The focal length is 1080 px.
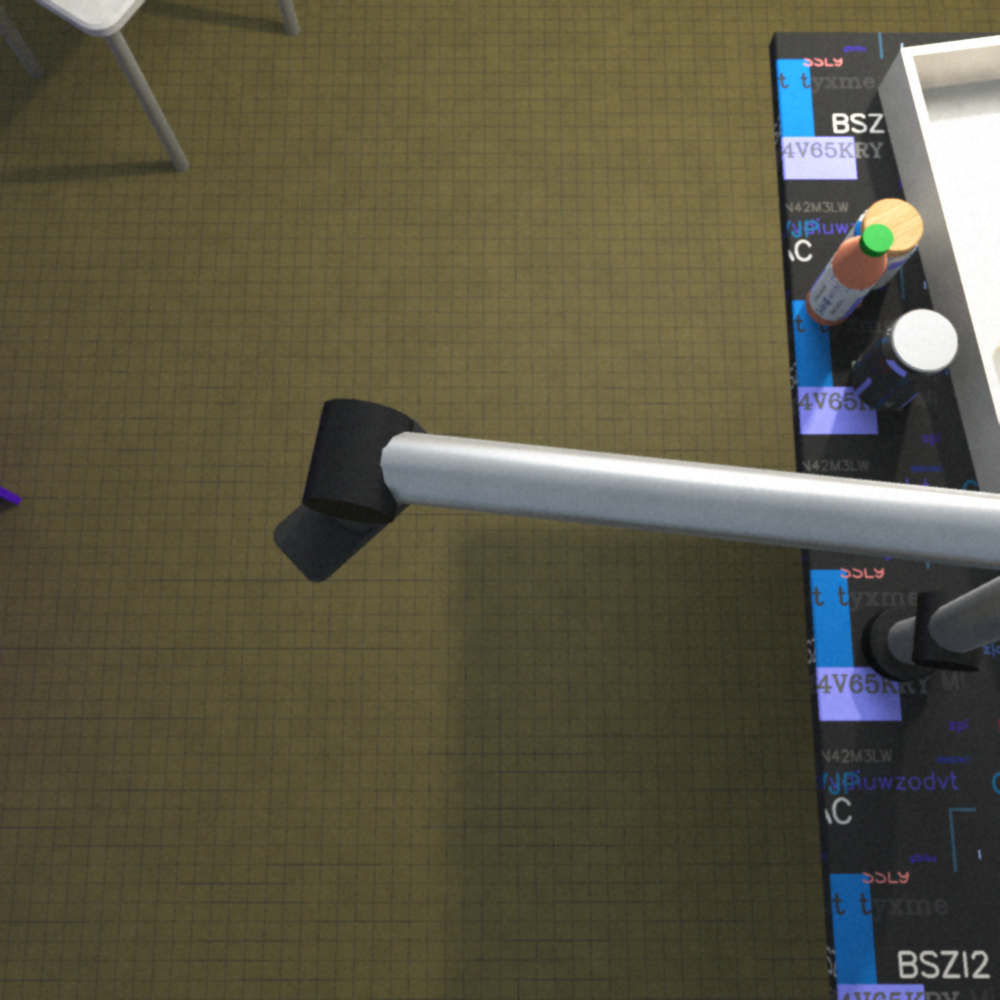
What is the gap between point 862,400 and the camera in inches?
46.52

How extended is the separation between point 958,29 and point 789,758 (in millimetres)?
1564

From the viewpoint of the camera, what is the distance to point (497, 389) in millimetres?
2102

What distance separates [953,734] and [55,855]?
152.7cm

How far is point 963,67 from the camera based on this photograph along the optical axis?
4.073 ft

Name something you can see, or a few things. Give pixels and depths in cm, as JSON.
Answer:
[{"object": "bottle", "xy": [849, 275], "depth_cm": 109.6}]

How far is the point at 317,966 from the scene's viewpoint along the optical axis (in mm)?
1864

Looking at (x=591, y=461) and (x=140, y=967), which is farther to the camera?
(x=140, y=967)

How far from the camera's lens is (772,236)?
85.74 inches

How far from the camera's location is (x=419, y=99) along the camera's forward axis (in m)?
2.24

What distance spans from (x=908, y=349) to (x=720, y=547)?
3.250ft

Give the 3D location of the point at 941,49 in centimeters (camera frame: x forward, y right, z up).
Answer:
(120.4, 49.1, 50.1)

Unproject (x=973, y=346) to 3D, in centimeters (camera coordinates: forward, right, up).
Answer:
(113.7, 49.7, 16.1)

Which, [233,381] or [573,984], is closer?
[573,984]

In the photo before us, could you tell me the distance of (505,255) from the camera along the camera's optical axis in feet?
7.10

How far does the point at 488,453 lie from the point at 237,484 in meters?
1.49

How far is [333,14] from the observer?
2.29 meters

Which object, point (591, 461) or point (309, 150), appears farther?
point (309, 150)
